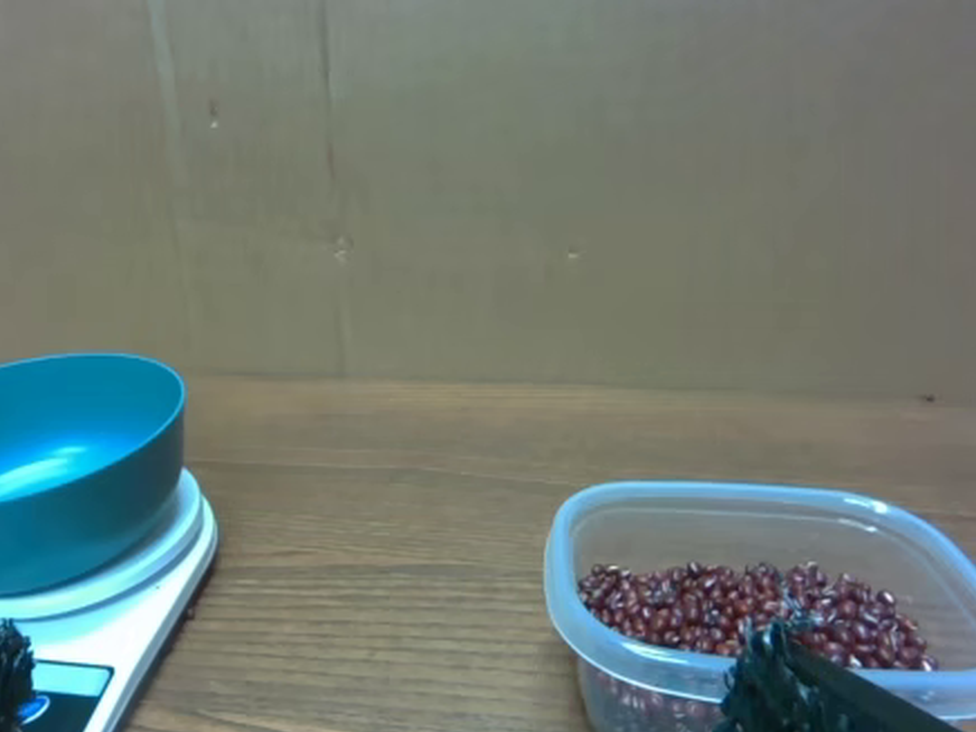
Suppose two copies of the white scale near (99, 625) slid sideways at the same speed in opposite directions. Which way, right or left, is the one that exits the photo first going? left
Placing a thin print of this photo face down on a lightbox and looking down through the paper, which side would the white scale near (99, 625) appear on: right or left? right
